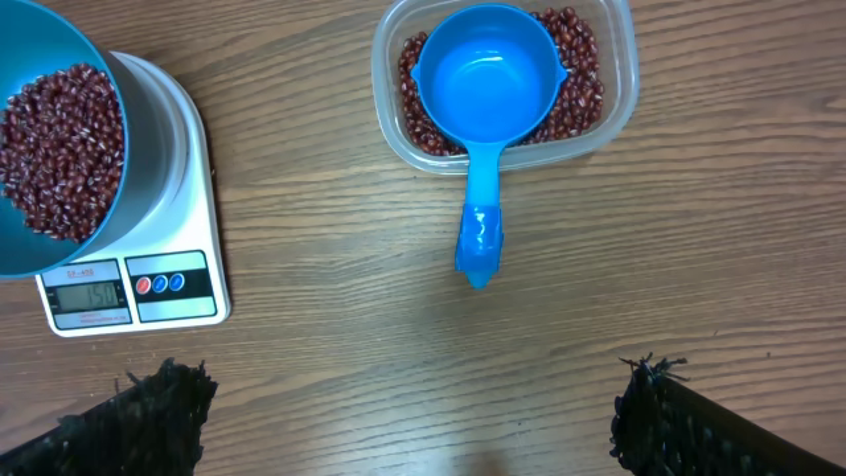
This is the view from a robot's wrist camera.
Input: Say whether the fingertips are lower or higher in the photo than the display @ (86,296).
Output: lower
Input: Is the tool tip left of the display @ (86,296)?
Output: no
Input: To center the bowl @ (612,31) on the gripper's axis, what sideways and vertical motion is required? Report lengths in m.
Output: 0.118 metres to the right, then 0.077 metres up
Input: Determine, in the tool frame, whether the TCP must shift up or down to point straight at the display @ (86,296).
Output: down
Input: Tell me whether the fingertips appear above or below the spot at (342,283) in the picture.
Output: below
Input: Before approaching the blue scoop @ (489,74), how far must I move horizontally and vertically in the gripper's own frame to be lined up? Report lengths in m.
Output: 0.048 metres to the right, then 0.050 metres up
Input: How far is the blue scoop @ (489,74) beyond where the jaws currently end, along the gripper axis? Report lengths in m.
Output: roughly 0.248 metres
